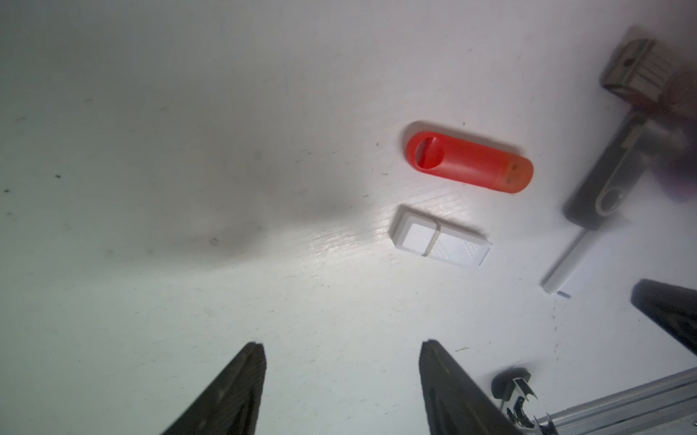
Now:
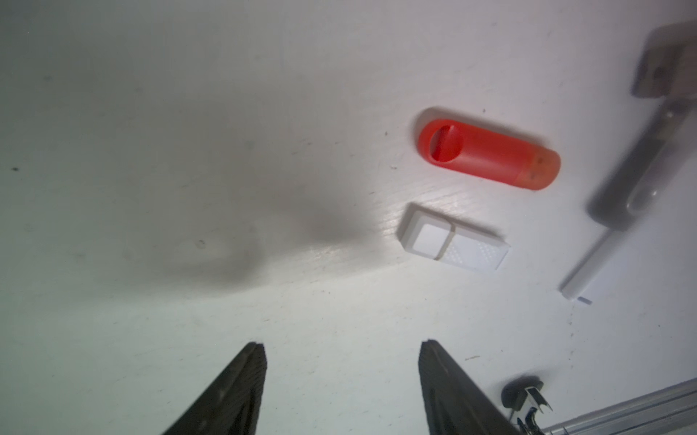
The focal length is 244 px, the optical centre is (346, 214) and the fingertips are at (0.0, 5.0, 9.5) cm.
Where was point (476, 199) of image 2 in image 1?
[459, 201]
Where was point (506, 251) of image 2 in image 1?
[488, 248]
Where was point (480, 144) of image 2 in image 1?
[460, 153]
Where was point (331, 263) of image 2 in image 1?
[329, 259]
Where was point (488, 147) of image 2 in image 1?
[467, 155]
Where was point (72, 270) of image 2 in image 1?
[100, 264]
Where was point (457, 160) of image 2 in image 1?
[440, 167]
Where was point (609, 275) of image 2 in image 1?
[585, 271]
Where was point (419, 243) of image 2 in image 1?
[408, 241]
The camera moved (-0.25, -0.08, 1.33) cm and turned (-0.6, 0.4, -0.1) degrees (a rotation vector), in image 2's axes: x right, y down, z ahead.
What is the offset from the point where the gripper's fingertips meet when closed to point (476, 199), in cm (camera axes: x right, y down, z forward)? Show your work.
In image 1: (459, 201)
Lens distortion: small
Corrected for the turn = (459, 201) rotated by (0.6, -0.4, 0.1) degrees = (457, 199)
Parallax in x = 457 - 476 = -19 px
Pixels from centre = 457 - 346 = 111 px
Depth = (focal length * move right - pixels from centre * move ahead) / parallax = (244 * (-0.25) - 111 * 1.33) / (-19) = (-61 - 147.63) / (-19) = -208.63 / (-19) = 11.0 cm
Right of the camera = (x - centre x) * depth / focal length = (476 - 346) * 11.0 / 244 = 5.9 cm
Down from the camera = (y - centre y) * depth / focal length = (199 - 214) * 11.0 / 244 = -0.7 cm
Offset = (right, down, depth) - fingertips = (5.9, -0.7, 11.0) - (0.0, 5.0, 9.5) = (5.9, -5.7, 1.5) cm
If I closed now, would that point be between the fingertips? no
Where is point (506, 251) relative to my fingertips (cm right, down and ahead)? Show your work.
In image 1: (488, 248)
Lens distortion: small
Corrected for the turn = (488, 248) rotated by (0.6, -0.4, 0.1) degrees = (485, 246)
Parallax in x = 485 - 506 = -21 px
Pixels from centre = 485 - 346 = 139 px
Depth = (focal length * move right - pixels from centre * move ahead) / parallax = (244 * (-0.25) - 139 * 1.33) / (-21) = (-61 - 184.87) / (-21) = -245.87 / (-21) = 11.7 cm
Right of the camera: about 7.7 cm
Down from the camera: about 1.6 cm
Offset = (right, down, depth) - fingertips = (7.7, 1.6, 11.7) - (0.0, 5.0, 9.5) = (7.7, -3.4, 2.2) cm
If I closed now, would that point be between the fingertips? no
